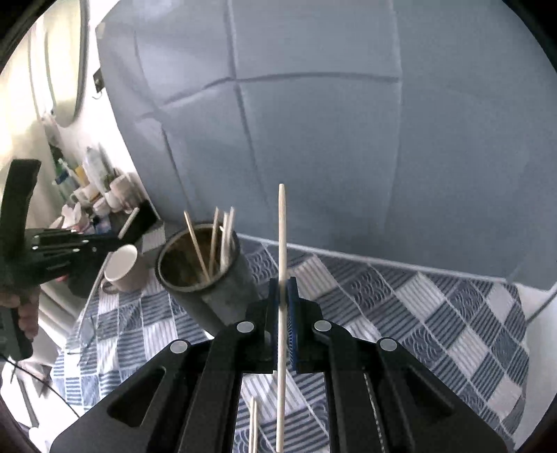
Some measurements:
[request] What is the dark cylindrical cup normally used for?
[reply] It is normally used to hold items upright.
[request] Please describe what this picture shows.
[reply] A black gripper is positioned near a thin upright stick above a checkered cloth, with a dark cup of sticks and a large grey panel behind it.
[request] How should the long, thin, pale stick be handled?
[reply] Grip it gently to avoid bending it.
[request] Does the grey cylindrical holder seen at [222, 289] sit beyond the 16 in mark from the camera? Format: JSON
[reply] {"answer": false}
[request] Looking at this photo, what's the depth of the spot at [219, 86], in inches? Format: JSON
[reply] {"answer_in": 9.7}
